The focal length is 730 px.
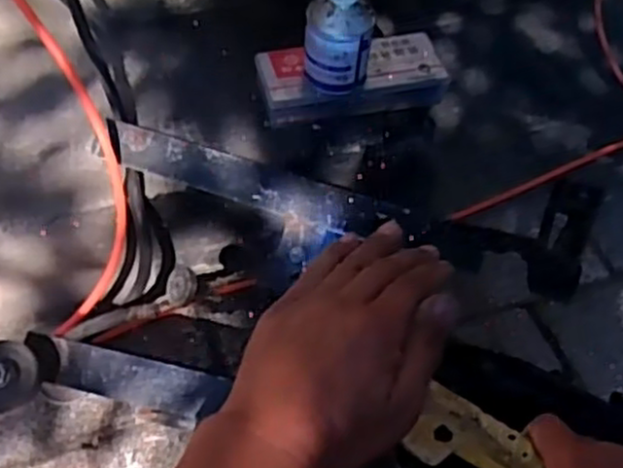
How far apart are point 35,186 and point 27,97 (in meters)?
0.118

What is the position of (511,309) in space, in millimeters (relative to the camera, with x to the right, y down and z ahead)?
(231, 87, 845)

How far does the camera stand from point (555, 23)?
116.3 cm

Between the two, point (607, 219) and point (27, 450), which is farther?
point (607, 219)

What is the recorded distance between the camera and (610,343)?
0.827m

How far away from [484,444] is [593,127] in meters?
0.645

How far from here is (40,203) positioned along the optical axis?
0.664m

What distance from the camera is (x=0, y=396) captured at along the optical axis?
22.81 inches

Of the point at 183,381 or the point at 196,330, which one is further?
the point at 196,330

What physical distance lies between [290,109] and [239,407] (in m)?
0.401

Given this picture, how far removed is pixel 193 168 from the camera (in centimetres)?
66.9

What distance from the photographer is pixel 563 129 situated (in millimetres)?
1012

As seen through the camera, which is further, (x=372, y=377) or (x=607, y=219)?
(x=607, y=219)

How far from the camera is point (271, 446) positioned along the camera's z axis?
370 millimetres

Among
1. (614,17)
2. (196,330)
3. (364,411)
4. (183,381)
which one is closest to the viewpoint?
(364,411)

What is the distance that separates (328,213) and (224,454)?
327 mm

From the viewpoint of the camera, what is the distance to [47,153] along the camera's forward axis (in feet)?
2.305

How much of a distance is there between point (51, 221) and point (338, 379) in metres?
0.387

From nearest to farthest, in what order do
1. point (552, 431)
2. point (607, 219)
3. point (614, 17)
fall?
1. point (552, 431)
2. point (607, 219)
3. point (614, 17)

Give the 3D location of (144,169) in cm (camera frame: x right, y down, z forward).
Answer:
(-15.3, -5.9, 67.2)

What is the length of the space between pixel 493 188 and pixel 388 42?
0.266 metres

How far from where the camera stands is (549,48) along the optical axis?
112.3 centimetres

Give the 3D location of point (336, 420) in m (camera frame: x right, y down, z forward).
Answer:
(0.013, 0.096, 0.378)
